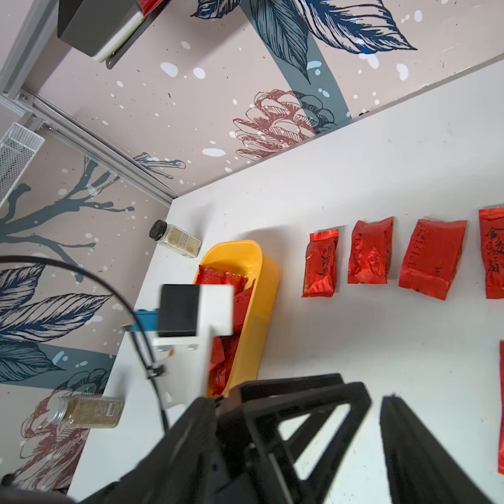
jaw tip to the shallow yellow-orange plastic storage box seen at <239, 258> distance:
44.3 cm.
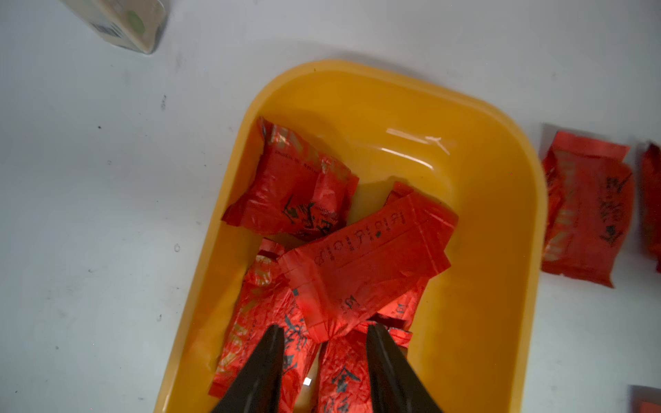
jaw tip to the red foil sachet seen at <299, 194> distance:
7.0 cm.
